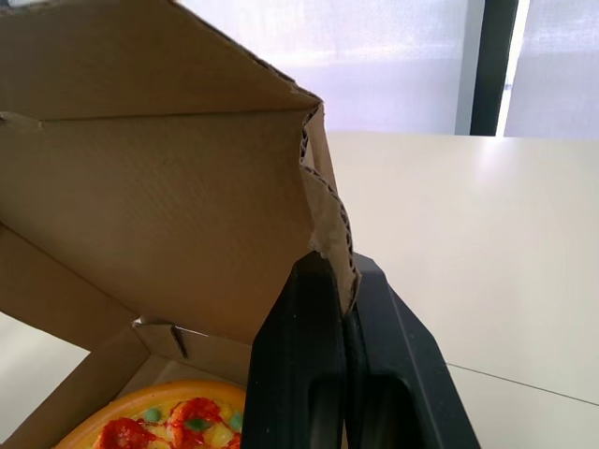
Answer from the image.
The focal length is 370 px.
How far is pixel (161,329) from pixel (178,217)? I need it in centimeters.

Roughly 16.0 cm.

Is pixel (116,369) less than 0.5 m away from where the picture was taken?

Yes

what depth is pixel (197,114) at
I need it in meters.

About 0.088 m from the camera.

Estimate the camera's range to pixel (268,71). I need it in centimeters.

Pixel (268,71) sits about 6.5 cm away.

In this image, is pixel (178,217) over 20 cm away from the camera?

No

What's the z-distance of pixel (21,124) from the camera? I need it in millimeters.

Its depth is about 123 mm.

